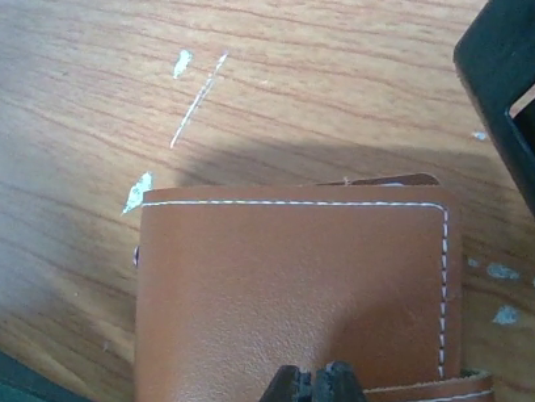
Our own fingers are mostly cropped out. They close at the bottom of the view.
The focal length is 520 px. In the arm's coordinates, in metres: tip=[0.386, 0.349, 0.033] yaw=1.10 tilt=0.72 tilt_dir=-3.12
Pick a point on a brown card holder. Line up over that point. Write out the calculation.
Brown card holder: at (262, 279)
Where the gripper would land: (356, 367)
Error right in the image: about -0.017 m
Error up in the image: about 0.020 m
Image right, in the arm's axes = (cos(yaw), sin(yaw)) = (cos(1.10), sin(1.10)) = (0.454, 0.891)
Image up, in the arm's axes = (-sin(yaw), cos(yaw)) = (-0.891, 0.454)
Move = error right * image right + error up * image up = -0.017 * (0.454, 0.891) + 0.020 * (-0.891, 0.454) = (-0.026, -0.006) m
Target = tip + move = (0.386, 0.349) + (-0.026, -0.006) = (0.360, 0.343) m
Distance to move = sqrt((-0.026)^2 + (-0.006)^2) = 0.027 m
Lined up to begin with (within 0.02 m)? 0.027 >= 0.02, so no
